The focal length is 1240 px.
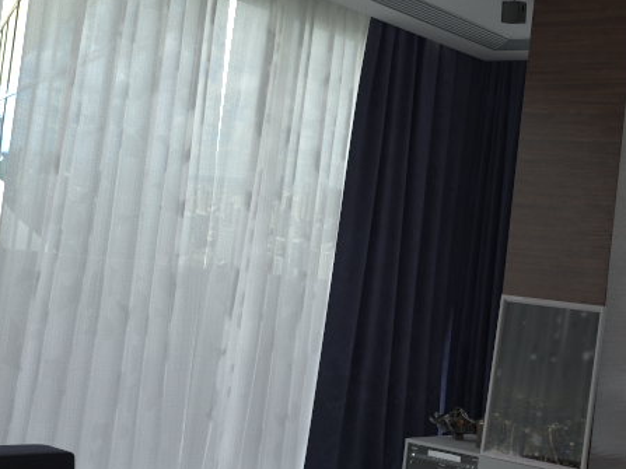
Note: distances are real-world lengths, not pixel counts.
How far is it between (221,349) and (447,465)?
115 centimetres

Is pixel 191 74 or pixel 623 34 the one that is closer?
pixel 623 34

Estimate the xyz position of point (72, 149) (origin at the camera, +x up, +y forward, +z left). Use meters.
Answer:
(0.34, 5.03, 0.96)

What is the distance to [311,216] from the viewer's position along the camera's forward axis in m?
6.14

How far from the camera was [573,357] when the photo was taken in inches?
202

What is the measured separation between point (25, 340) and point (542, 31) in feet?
8.35

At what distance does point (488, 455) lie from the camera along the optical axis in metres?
5.31

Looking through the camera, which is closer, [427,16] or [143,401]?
[143,401]

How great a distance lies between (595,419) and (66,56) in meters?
2.60

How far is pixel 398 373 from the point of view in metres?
6.81

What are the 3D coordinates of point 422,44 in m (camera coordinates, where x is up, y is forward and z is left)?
(1.06, 6.80, -0.61)

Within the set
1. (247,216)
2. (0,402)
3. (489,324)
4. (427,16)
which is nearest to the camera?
(0,402)

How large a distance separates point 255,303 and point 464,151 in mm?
1927

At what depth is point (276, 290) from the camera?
605 centimetres

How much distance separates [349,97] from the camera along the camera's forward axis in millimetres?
6337

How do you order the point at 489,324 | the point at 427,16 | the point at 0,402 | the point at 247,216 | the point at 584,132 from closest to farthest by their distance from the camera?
the point at 0,402
the point at 584,132
the point at 247,216
the point at 427,16
the point at 489,324

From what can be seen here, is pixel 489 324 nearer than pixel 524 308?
No

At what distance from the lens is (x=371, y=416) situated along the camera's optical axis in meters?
6.69

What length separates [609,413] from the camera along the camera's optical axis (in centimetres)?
518

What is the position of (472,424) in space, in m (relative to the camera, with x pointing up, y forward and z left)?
(-0.89, 5.78, -0.75)

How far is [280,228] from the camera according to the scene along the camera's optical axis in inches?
238

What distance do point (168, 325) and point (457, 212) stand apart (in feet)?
7.73

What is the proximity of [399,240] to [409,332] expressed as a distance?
1.74 ft
